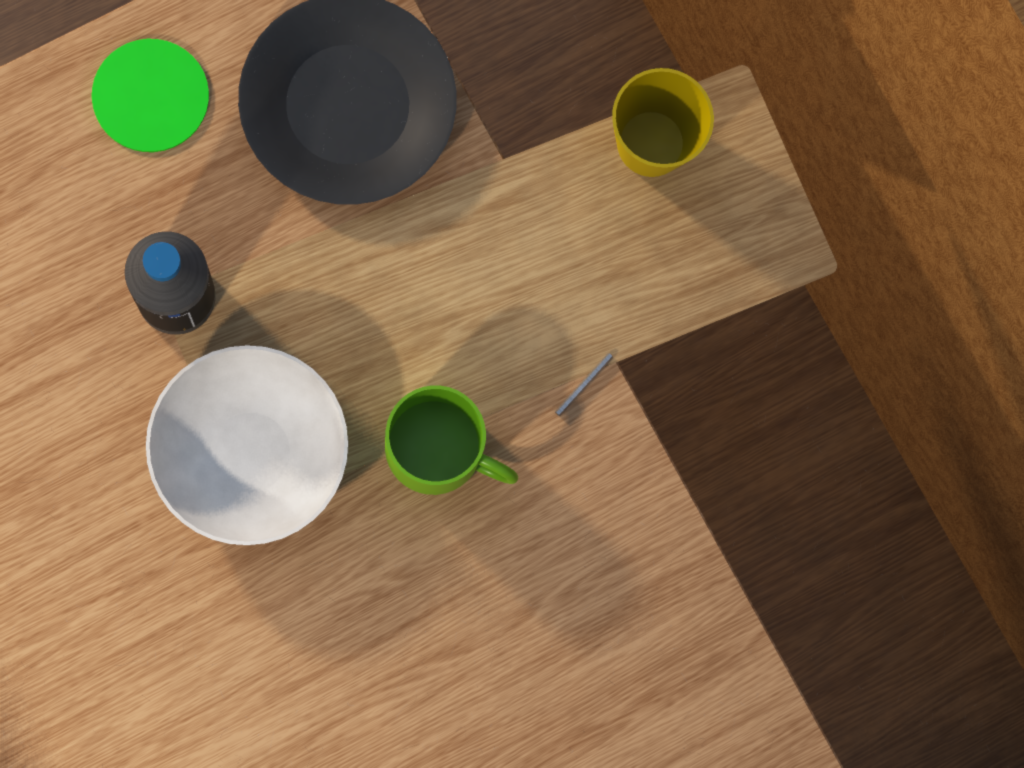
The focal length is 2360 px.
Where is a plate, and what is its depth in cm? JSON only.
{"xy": [347, 99], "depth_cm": 209.7}
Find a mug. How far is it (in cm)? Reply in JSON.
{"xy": [439, 442], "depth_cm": 205.4}
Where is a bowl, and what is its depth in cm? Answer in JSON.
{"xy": [246, 445], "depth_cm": 204.4}
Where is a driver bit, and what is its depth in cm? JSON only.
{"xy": [584, 384], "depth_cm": 206.8}
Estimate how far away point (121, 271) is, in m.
2.065
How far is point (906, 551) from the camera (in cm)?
274.8
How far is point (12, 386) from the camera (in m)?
2.044
